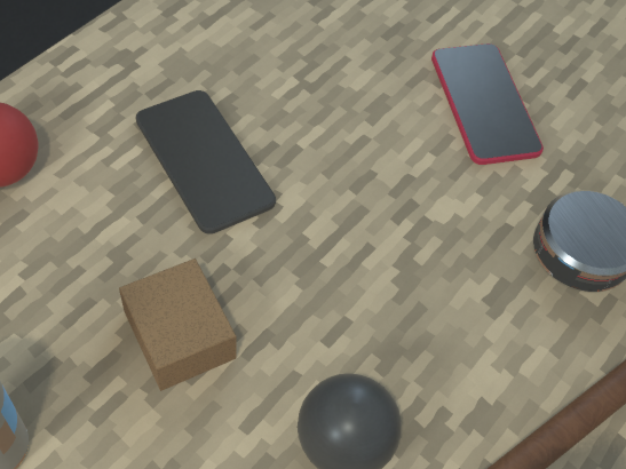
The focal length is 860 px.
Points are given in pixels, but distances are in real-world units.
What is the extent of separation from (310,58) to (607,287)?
35.2 centimetres

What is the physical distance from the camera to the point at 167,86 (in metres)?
0.812

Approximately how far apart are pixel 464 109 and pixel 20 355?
0.450m

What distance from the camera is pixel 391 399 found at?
590mm

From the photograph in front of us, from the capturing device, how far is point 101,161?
757mm

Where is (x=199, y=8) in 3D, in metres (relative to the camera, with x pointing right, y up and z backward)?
(-0.114, 0.228, -0.874)

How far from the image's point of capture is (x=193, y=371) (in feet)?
2.104

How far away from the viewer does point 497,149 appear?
31.03 inches

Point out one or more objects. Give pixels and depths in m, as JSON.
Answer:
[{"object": "ball", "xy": [349, 426], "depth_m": 0.564}, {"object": "box", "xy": [179, 324], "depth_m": 0.630}]

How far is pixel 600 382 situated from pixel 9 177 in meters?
0.493

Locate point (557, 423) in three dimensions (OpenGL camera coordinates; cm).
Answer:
(17.7, -13.7, -62.6)

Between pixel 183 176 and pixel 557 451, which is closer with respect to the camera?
pixel 557 451

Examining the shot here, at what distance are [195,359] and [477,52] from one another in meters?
0.434

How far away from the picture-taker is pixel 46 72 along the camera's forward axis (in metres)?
0.810

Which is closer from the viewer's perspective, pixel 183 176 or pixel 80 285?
pixel 80 285

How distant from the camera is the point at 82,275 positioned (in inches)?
27.24

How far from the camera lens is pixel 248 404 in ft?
2.104

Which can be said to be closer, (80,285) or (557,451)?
(557,451)
